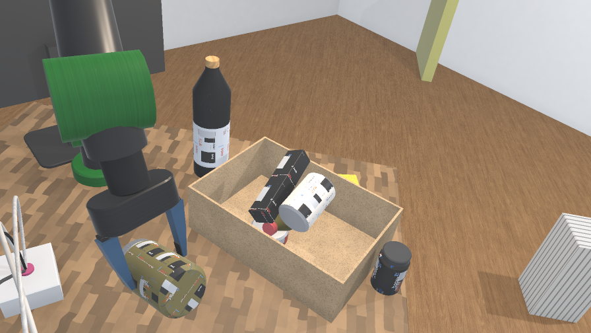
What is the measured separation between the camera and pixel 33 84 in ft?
3.462

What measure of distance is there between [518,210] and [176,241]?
2.491 meters

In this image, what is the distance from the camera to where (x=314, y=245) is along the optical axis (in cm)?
101.8

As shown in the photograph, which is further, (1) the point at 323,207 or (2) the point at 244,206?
(2) the point at 244,206

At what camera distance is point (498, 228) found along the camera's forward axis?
2516mm

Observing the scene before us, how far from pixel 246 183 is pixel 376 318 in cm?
45.7

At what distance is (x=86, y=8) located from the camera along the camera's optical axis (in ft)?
1.784

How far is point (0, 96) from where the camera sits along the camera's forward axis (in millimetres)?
1022

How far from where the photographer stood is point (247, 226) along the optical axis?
34.86 inches

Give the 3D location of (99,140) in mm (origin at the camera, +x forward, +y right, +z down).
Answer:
(526, -227, -30)

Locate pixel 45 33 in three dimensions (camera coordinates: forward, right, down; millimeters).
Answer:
(1014, -558, -297)

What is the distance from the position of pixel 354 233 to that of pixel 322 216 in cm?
8.7

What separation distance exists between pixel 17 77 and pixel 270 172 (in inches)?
24.39

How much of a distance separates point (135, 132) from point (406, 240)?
2013 millimetres

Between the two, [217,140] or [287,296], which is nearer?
[287,296]

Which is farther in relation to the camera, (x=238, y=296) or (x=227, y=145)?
(x=227, y=145)

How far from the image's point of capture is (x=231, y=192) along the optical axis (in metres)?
1.102

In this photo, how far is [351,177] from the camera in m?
1.168

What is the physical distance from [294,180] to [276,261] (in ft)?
0.601

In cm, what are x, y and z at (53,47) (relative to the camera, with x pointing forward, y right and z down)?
(101.5, -54.2, -26.5)

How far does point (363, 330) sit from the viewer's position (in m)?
0.866
